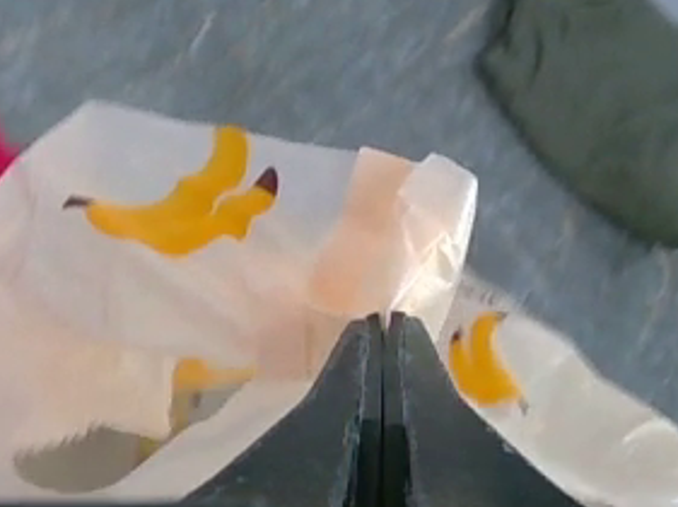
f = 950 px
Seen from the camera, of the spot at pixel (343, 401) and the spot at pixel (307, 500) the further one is the spot at pixel (343, 401).
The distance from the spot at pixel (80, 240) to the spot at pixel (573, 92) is 58.5 centimetres.
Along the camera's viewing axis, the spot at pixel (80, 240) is 21.9 centimetres out.
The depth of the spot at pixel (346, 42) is 65.0 centimetres.
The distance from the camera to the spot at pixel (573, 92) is 73.6 centimetres.
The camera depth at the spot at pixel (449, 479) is 8.6 centimetres.
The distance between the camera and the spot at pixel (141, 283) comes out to 20.9 centimetres.
